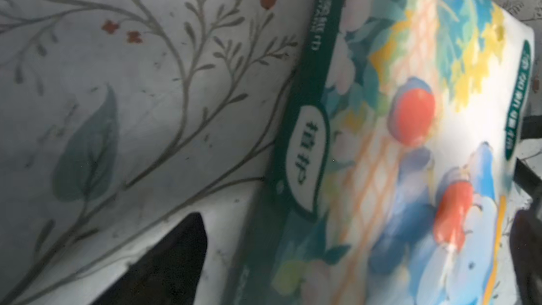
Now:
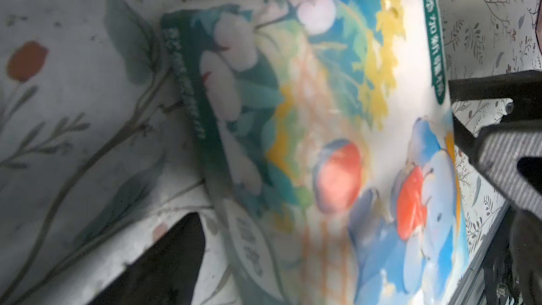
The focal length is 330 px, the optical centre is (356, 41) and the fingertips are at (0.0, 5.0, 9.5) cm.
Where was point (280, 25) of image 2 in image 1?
out of view
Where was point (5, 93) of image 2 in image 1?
[259, 15]
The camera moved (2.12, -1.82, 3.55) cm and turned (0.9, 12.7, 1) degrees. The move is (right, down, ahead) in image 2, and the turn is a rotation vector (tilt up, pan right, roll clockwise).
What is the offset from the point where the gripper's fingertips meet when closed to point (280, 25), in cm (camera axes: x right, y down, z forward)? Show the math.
Match in image 1: out of view, so can't triangulate
Depth: about 7.9 cm
Right of the camera = (x - centre x) * depth / focal length = (280 - 356) * 7.9 / 330 = -1.8 cm
Down from the camera = (y - centre y) * depth / focal length = (25 - 41) * 7.9 / 330 = -0.4 cm
From the fingertips = (right, down, depth) - fingertips = (-1.8, -0.4, 7.9) - (0.0, 5.0, 9.5) = (-1.8, -5.4, -1.6) cm
Is that point where the fingertips would close? no
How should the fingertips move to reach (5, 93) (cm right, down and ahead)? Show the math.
Match in image 1: (259, 15)
Lens distortion: small
Without the rotation = (259, 15) rotated by (-0.9, -12.7, -1) degrees = (172, 20)
Parallax in x = 172 - 5 = 167 px
Pixels from centre = 172 - 356 = -184 px
Depth = (focal length * move right - pixels from centre * move ahead) / parallax = (330 * 2.12 - (-184) * 3.55) / 167 = (699.6 - (-653.2)) / 167 = 1352.8 / 167 = 8.1 cm
Right of the camera = (x - centre x) * depth / focal length = (5 - 356) * 8.1 / 330 = -8.6 cm
Down from the camera = (y - centre y) * depth / focal length = (93 - 41) * 8.1 / 330 = 1.3 cm
From the fingertips = (right, down, depth) - fingertips = (-8.6, 1.3, 8.1) - (0.0, 5.0, 9.5) = (-8.6, -3.7, -1.4) cm
Is that point where the fingertips would close? no
